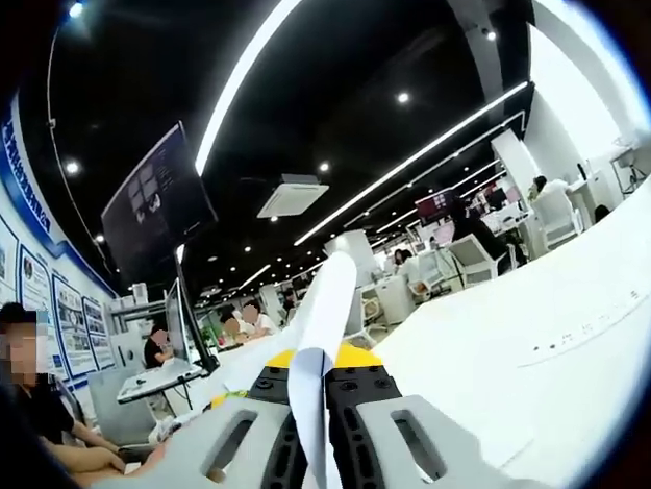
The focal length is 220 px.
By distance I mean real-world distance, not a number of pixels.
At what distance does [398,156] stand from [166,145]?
4232 millimetres

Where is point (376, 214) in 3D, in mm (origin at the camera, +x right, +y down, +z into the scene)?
(1428, -846, 5995)

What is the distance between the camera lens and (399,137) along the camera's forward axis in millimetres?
3339

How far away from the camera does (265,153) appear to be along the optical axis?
2748mm

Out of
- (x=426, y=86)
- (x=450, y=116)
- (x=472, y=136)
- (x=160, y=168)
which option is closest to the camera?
(x=160, y=168)

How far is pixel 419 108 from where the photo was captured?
8.892 feet

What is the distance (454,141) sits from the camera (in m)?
3.919

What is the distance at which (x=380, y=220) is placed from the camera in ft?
19.874

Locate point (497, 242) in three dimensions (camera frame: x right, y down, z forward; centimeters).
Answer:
(152.0, -2.1, 150.3)

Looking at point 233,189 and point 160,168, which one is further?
point 233,189

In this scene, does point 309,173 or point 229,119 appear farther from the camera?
point 309,173

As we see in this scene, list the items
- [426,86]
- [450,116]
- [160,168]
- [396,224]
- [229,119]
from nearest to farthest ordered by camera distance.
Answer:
[160,168] → [229,119] → [426,86] → [450,116] → [396,224]

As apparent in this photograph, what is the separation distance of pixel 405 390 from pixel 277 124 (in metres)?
2.759

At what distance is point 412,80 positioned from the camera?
212.3 centimetres

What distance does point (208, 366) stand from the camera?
54.2 cm

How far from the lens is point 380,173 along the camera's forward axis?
14.472ft

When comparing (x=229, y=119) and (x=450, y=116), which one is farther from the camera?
(x=450, y=116)

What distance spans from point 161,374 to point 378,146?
12.909ft

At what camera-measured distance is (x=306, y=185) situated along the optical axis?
3201 mm

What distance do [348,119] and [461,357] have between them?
3002mm

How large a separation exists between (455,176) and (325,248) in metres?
4.580

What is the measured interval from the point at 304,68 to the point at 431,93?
77.56 inches

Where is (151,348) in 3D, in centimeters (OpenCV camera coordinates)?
(-284.6, 170.7, 243.6)
